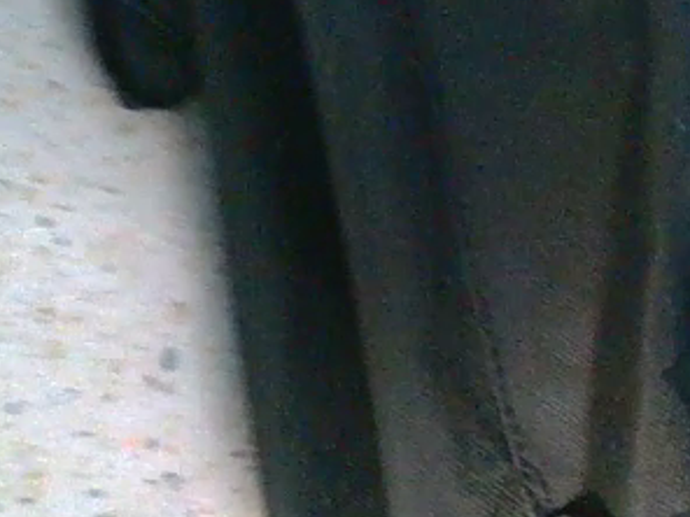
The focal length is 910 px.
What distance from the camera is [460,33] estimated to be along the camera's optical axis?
19.0cm

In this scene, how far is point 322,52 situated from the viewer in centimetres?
18.8

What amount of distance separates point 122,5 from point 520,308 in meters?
0.113

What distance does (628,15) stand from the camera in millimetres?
179

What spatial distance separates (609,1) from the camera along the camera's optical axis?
7.08 inches

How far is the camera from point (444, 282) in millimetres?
191

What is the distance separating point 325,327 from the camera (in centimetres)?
20.6

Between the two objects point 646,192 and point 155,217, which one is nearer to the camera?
point 646,192

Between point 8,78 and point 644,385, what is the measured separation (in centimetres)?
15.1

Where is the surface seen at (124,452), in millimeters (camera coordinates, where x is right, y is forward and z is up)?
(-49, 216, -44)

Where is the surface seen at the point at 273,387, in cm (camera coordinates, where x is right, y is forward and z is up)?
(-1.5, 20.9, -2.9)

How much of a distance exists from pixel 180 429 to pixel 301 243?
0.056 metres

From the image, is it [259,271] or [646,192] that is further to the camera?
[259,271]

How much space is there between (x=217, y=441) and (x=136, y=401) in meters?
0.022

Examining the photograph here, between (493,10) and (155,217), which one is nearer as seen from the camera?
(493,10)

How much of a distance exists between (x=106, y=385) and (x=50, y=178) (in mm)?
48

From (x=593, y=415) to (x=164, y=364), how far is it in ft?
0.333

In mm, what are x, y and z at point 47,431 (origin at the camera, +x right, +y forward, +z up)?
(-63, 209, -38)

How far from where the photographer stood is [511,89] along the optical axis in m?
0.187

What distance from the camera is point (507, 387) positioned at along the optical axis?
186mm

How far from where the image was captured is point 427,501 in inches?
7.48
